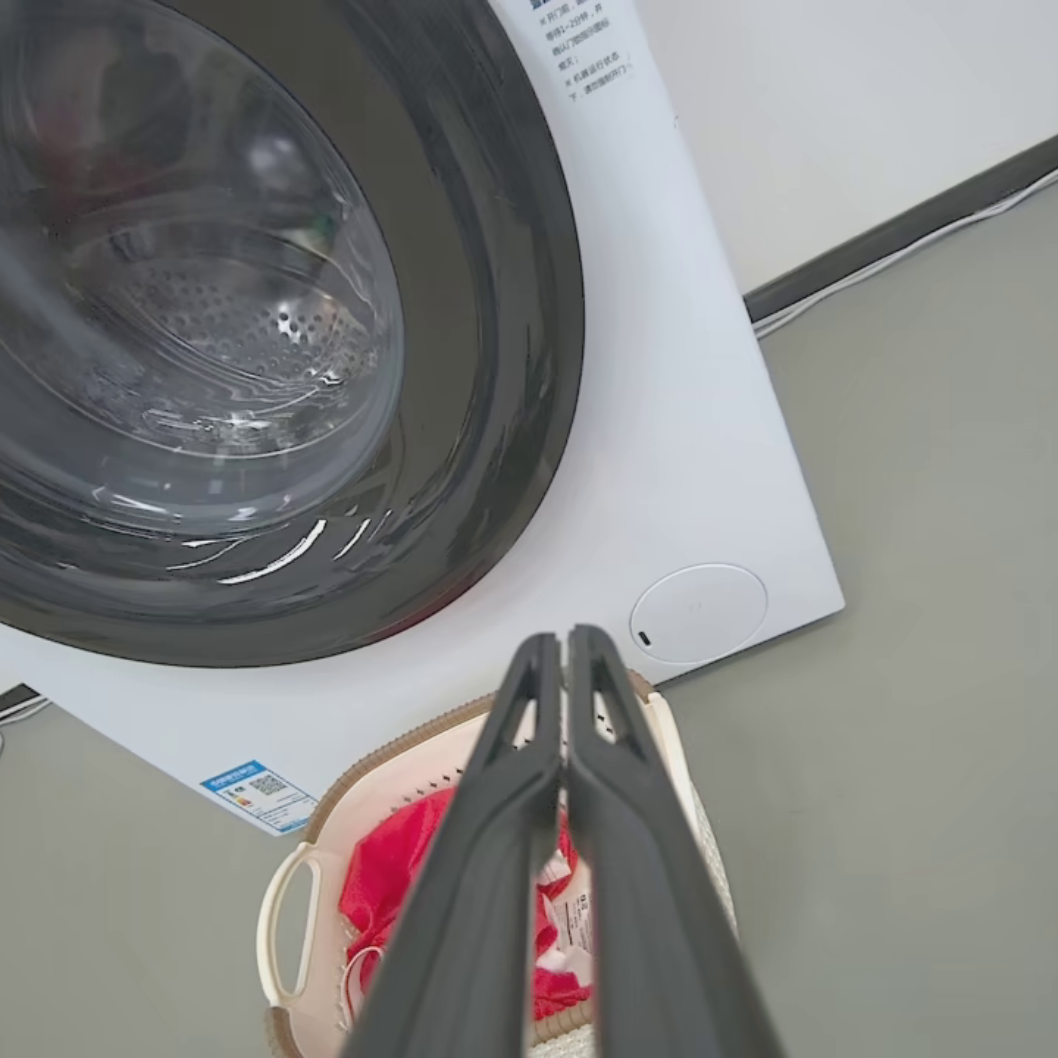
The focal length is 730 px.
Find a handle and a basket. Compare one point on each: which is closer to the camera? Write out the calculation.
Handle: pixel (269, 935), depth ≈ 49.9 cm
Basket: pixel (419, 761), depth ≈ 59.1 cm
Compare the depths: 49.9 < 59.1
Closer to the camera: handle
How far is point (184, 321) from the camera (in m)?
0.455
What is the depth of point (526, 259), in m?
0.401
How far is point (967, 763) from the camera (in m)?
0.519
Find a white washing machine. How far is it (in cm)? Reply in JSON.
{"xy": [191, 376], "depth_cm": 47.9}
